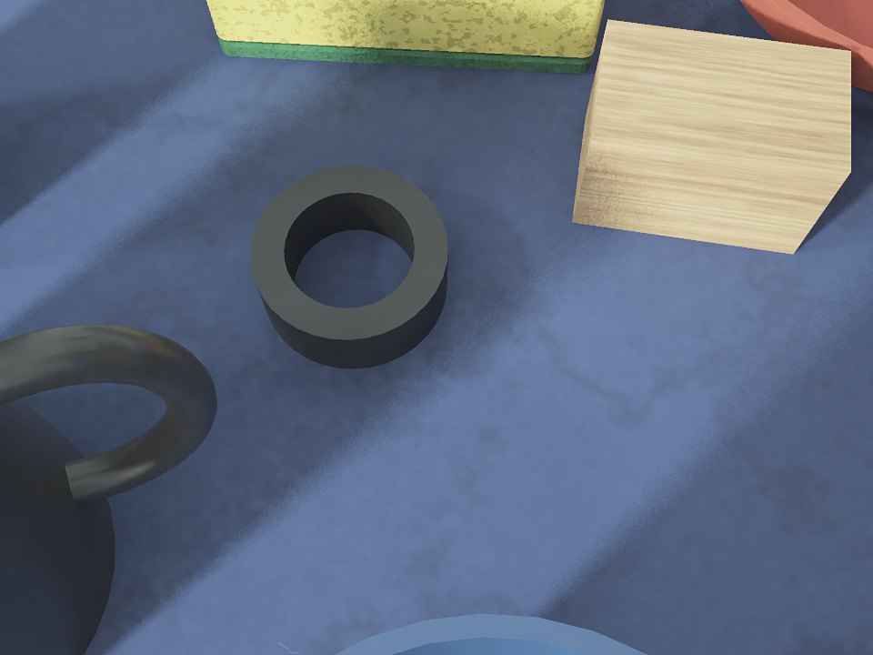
Operator: distance from the roll of tape at pixel (337, 212) to the block at pixel (714, 136)? Answer in a sentence.
Robot: The distance of the roll of tape at pixel (337, 212) from the block at pixel (714, 136) is about 0.095 m.
Operator: What gripper opening do I need for the roll of tape? Answer in a sentence.
Robot: The span of the roll of tape from edge to edge is 0.047 m.
Operator: Give the depth of the block at pixel (714, 136) relative to the camera. Tell me briefly.
Robot: The block at pixel (714, 136) sits 0.230 m from the camera.
